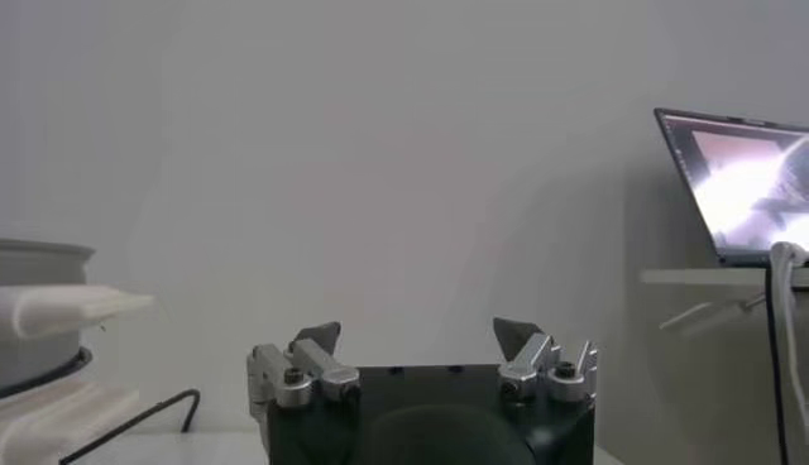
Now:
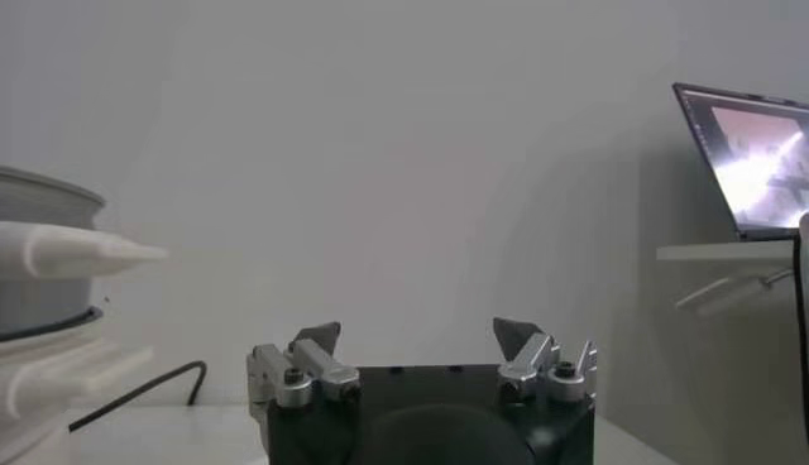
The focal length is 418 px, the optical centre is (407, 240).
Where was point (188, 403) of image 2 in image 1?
[183, 430]
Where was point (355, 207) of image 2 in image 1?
[345, 235]
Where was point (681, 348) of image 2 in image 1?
[670, 367]
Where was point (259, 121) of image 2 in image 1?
[251, 154]
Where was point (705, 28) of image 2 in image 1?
[686, 52]
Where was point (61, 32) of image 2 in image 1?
[61, 73]
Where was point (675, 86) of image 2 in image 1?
[656, 111]
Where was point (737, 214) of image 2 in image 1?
[717, 238]
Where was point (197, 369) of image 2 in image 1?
[191, 397]
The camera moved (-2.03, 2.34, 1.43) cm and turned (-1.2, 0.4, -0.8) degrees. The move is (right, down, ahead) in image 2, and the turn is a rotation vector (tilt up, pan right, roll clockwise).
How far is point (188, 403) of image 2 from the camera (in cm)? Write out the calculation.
Same point in image 1: (183, 430)
Lens distortion: small
With the camera's turn undone = (183, 430) rotated by (1.2, -0.4, 0.8) degrees = (179, 417)
Shift in y = 417 - 403 = 14 px
Pixels from centre = 417 - 240 = 177 px
Depth = (focal length * move down - pixels from centre * move ahead) / shift = (418 * 2.34 - 177 * 1.43) / 14 = (978.12 - 253.11) / 14 = 725.01 / 14 = 51.8 cm
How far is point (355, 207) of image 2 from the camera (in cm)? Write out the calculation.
Same point in image 1: (345, 235)
Lens distortion: small
With the camera's turn undone = (345, 235) rotated by (1.2, -0.4, 0.8) degrees = (342, 225)
Shift in y = 225 - 207 = 18 px
Pixels from centre = 225 - 240 = -15 px
Depth = (focal length * move down - pixels from centre * move ahead) / shift = (418 * 2.34 - (-15) * 1.43) / 18 = (978.12 - (-21.45)) / 18 = 999.57 / 18 = 55.5 cm
